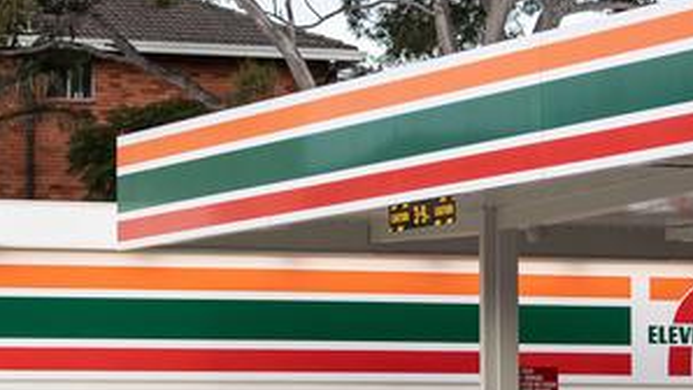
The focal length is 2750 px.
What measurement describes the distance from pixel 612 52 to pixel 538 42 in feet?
2.80

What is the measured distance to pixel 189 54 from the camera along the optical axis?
158 feet

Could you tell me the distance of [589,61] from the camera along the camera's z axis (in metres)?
16.2

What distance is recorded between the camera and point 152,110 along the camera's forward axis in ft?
147

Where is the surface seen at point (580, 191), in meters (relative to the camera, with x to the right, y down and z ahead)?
(1.58, -0.02, 18.54)

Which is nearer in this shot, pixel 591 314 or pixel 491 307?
pixel 491 307

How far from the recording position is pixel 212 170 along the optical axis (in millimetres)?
20447

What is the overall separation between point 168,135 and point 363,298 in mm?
3067

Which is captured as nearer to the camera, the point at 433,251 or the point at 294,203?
the point at 294,203

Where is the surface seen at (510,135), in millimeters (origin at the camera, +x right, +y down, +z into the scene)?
(1012, -367, 16966)

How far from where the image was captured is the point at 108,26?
146 feet

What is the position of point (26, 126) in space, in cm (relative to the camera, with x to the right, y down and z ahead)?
(-542, -116, 4704)

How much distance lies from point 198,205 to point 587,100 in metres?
5.16

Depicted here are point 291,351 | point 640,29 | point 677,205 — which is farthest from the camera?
point 291,351

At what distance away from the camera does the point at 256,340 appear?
23129 mm

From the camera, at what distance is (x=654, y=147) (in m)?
15.5

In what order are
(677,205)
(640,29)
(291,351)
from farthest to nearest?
(291,351) → (677,205) → (640,29)

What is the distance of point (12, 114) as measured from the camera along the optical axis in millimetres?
44407

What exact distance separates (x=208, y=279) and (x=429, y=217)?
467 cm

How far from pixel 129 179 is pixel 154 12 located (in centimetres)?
2765

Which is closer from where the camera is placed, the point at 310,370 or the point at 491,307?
the point at 491,307

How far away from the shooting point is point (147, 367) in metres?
22.7

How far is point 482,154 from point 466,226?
12.0 ft
